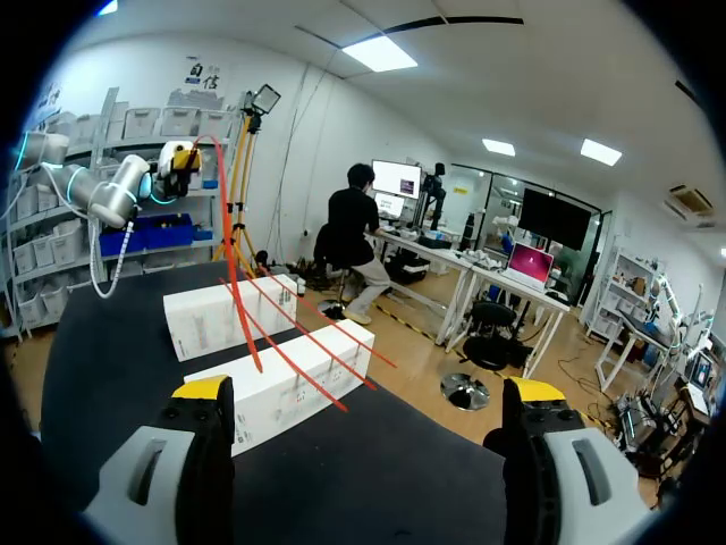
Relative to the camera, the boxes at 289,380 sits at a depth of 0.25 m.
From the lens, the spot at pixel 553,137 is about 2.19 m away.
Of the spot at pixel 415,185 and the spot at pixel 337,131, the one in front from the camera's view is the spot at pixel 415,185.
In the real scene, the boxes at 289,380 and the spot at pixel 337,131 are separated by 3.31 m, point to point.
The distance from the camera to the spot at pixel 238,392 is 0.21 m.
